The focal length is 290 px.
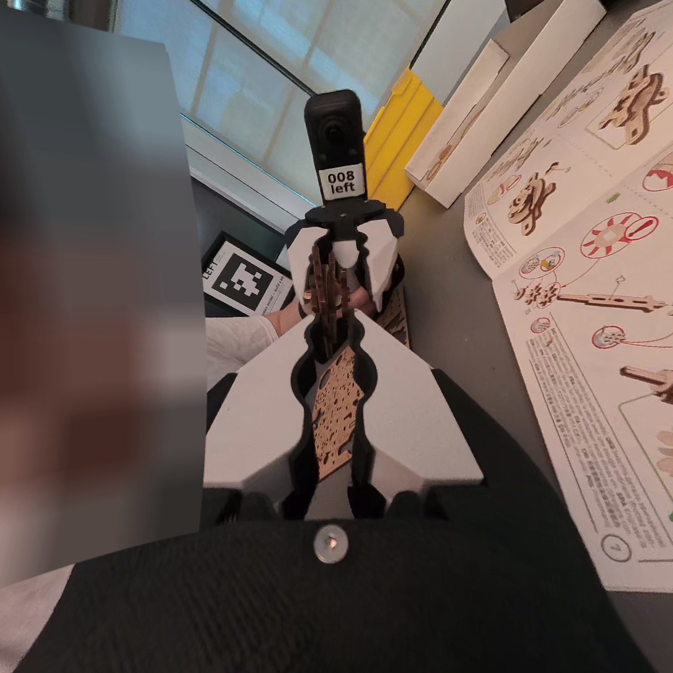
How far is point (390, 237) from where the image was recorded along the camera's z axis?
0.21 metres

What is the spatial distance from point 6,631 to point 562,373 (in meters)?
0.36

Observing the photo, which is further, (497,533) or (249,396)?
(249,396)

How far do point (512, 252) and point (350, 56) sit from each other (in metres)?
2.93

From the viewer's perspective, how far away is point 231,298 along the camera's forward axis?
0.95 metres

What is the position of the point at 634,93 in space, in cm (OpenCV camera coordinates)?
(14.2, -11.6, 14.2)

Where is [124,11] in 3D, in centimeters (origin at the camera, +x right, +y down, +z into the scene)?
(-156.8, -239.9, 217.4)

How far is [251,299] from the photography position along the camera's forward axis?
3.204ft

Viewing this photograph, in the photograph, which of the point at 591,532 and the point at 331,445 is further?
the point at 331,445

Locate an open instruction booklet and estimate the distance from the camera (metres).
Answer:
(593,329), 0.120 metres

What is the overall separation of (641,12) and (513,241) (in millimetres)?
166

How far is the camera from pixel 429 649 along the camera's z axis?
3.9cm

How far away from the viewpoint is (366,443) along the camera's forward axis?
2.82 inches

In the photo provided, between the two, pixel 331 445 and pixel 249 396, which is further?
pixel 331 445

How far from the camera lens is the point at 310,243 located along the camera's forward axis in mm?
219

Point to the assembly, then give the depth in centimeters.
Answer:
(327, 287), 14.2 centimeters

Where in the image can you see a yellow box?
[399,139]

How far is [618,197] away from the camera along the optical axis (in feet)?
0.45

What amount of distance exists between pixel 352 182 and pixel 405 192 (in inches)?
9.90

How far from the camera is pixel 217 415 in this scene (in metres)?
0.08

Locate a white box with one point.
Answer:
(498, 82)
